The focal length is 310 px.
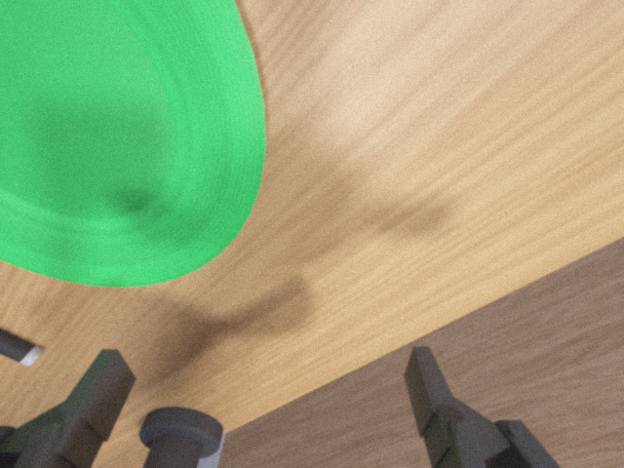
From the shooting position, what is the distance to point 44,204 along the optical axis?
0.185m

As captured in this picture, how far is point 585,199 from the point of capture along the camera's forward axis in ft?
0.569

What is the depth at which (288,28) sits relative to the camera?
133 millimetres

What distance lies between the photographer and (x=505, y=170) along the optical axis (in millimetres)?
166

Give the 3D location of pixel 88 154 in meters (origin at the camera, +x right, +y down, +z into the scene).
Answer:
(-0.121, -0.043, 0.166)

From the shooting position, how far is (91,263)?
0.201m

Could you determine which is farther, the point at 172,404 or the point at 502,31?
the point at 172,404

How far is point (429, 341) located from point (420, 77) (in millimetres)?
464

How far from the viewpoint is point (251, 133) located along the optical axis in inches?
5.72

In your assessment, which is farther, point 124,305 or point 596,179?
point 124,305

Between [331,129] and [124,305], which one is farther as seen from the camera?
[124,305]

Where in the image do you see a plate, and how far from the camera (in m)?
[126,136], 0.159 m

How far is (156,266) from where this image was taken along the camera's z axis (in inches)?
7.81

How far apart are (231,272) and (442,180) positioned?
0.488 ft

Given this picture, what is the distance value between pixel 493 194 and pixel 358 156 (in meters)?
0.081

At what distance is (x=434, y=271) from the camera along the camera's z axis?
209 mm

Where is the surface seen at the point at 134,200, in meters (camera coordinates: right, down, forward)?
(-0.105, -0.020, 0.181)

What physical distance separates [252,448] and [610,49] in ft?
2.648
